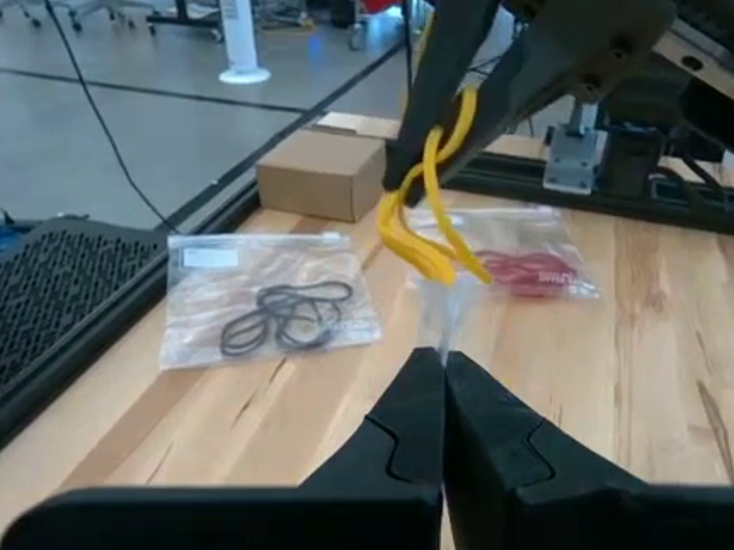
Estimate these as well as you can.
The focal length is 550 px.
Input: camera to the spot at (92, 426) distance pls
(Unit: cm)
Output: Looks like 36.0 centimeters.
Input: Using depth, how far is the spot at (332, 378) from the spot at (22, 222) in cm?
Output: Around 209.0 centimeters.
Input: Give an estimate of the distance between the spot at (246, 53) and the spot at (92, 426). (Unit: cm)
Output: Best guess: 341.1 centimeters.
Input: Check which of the spot at (246, 53) and the spot at (332, 378) is farther from the camera.
Output: The spot at (246, 53) is farther.
